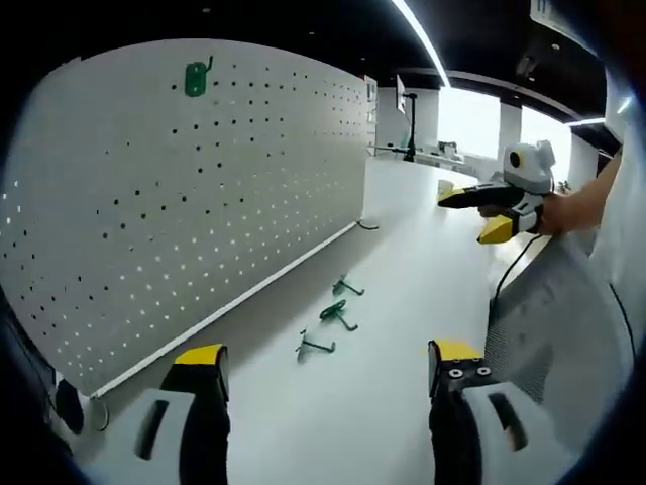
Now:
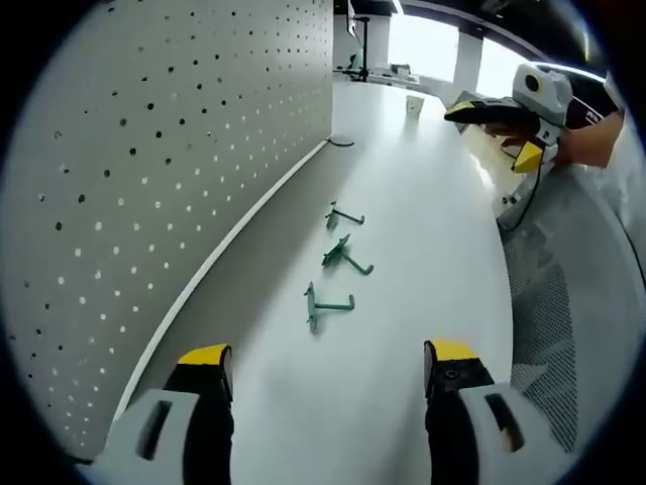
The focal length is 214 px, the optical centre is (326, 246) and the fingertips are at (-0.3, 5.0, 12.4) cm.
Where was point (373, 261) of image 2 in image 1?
[361, 322]
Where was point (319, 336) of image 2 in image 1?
[302, 365]
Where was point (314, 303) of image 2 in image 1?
[304, 340]
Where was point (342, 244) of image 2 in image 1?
[339, 306]
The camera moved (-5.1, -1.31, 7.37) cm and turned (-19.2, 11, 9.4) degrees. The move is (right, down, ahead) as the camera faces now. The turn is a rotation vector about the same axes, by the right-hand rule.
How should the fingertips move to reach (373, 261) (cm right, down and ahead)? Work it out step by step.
In image 1: (361, 322)
Lens distortion: small
Corrected for the turn = (361, 322) rotated by (19.2, -11, -9.4) degrees = (324, 244)
Shift in x = 324 - 373 = -49 px
Pixels from centre = 324 - 326 = -2 px
Depth = (focal length × move right - pixels from centre × move ahead) / shift = (214 × (-5.1) - (-2) × 7.37) / (-49) = (-1091.4 - (-14.74)) / (-49) = -1076.66 / (-49) = 22.0 cm
Right of the camera ≈ 5.0 cm
Down from the camera ≈ 1.5 cm
Offset = (right, down, depth) - fingertips = (5.0, 1.5, 22.0) - (-0.3, 5.0, 12.4) = (5.3, -3.5, 9.6) cm
Is that point where the fingertips would close? no
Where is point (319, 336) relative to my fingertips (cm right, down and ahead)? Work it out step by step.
In image 1: (302, 365)
Lens distortion: too large to triangulate
Estimated depth ≈ 17.3 cm
Right of the camera ≈ -0.6 cm
Down from the camera ≈ 7.8 cm
Offset = (right, down, depth) - fingertips = (-0.6, 7.8, 17.3) - (-0.3, 5.0, 12.4) = (-0.3, 2.8, 4.9) cm
Is that point where the fingertips would close? no
